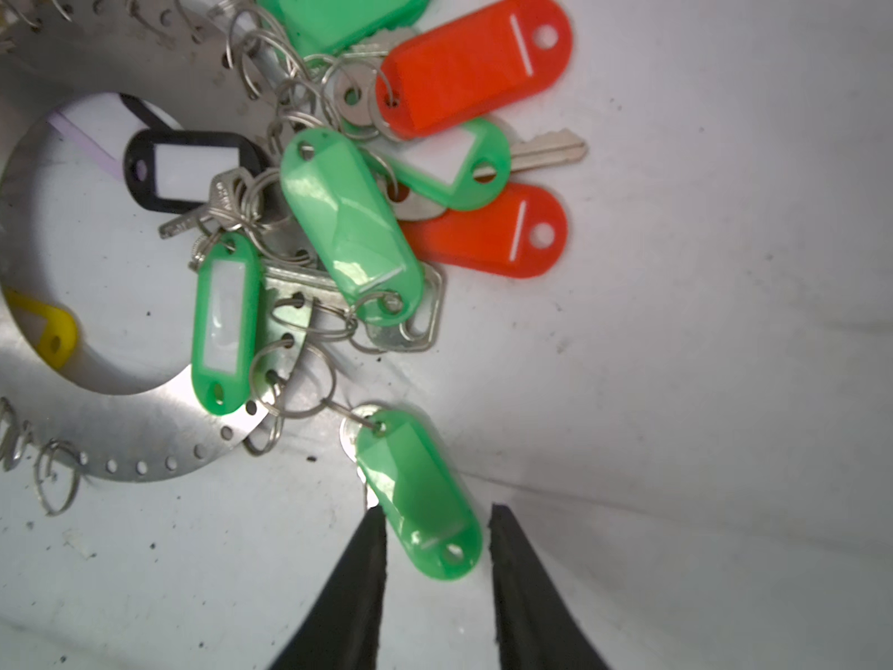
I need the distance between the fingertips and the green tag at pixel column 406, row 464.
1.7 cm.
